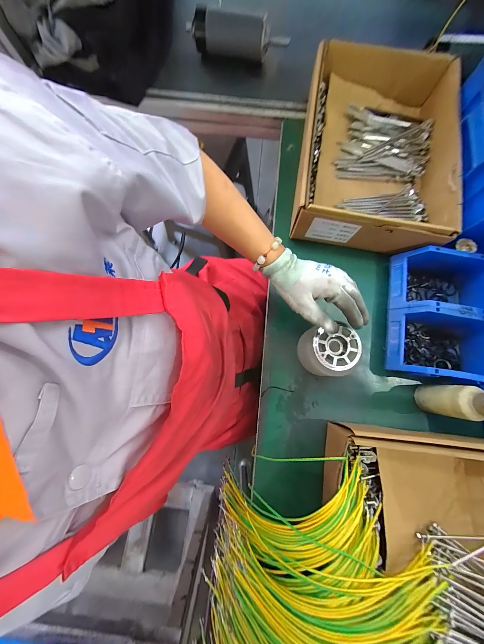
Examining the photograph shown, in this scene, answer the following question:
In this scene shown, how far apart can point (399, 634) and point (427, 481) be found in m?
0.179

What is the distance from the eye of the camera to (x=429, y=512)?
358 millimetres

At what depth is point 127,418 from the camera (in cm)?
17.8

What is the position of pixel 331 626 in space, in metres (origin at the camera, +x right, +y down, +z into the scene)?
(0.102, 0.350, 0.277)

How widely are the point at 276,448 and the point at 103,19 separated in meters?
0.863

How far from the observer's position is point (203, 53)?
0.581 metres

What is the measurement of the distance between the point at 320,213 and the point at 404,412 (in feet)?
1.218

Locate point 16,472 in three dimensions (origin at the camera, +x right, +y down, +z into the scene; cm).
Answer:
(-11.2, 7.5, 12.1)

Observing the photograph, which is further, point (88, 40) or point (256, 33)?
point (256, 33)

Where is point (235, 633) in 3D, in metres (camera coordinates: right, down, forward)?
(-0.008, 0.425, 0.330)

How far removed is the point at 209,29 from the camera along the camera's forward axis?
54.2 cm

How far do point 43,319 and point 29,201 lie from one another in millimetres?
54

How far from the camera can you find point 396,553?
1.089 feet

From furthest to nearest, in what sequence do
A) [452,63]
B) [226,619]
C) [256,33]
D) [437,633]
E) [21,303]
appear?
[256,33], [452,63], [226,619], [437,633], [21,303]

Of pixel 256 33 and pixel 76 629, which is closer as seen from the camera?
pixel 76 629

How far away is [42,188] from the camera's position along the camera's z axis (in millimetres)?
111

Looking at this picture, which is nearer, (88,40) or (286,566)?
(286,566)

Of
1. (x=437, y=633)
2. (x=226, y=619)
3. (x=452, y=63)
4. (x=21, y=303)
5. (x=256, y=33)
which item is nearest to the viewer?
(x=21, y=303)

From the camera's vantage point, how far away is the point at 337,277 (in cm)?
32.6

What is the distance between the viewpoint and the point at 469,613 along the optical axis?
0.308 meters

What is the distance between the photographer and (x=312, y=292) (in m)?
0.326

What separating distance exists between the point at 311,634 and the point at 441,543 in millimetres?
215

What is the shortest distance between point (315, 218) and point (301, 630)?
55.5 cm
